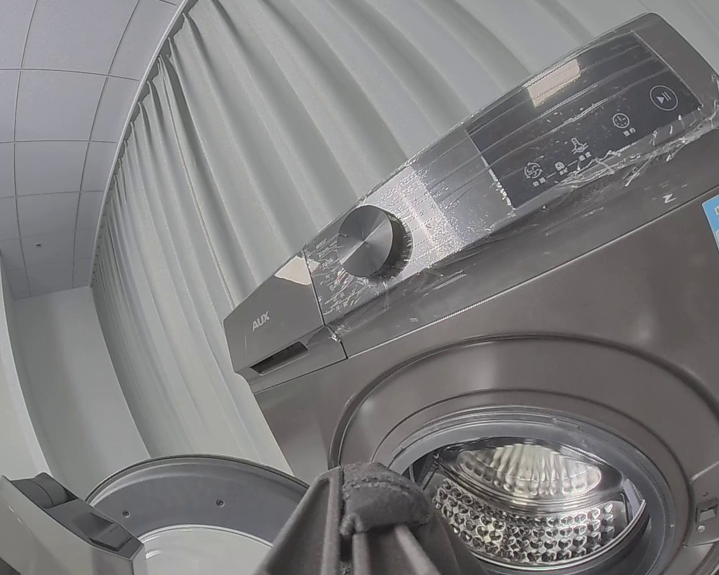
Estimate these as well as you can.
Operator: How far is the spot at pixel (225,63) from where the picture was taken (meters)? Just the number.
Robot: 1.118
Operator: what is distance between the spot at pixel (318,506) and the spot at pixel (297,531)
Answer in meters. Just the number.
Robot: 0.012
Operator: The spot at pixel (242,319) to the spot at pixel (225,63), how far (meters)? Just the number.
Robot: 1.409
Operator: In terms of distance to the camera, which is greater: the spot at pixel (544,494) or the spot at pixel (242,319)?
Robot: spot at pixel (544,494)
Operator: depth of the spot at pixel (182,467)
Answer in meters. Just the number.
Robot: 0.267
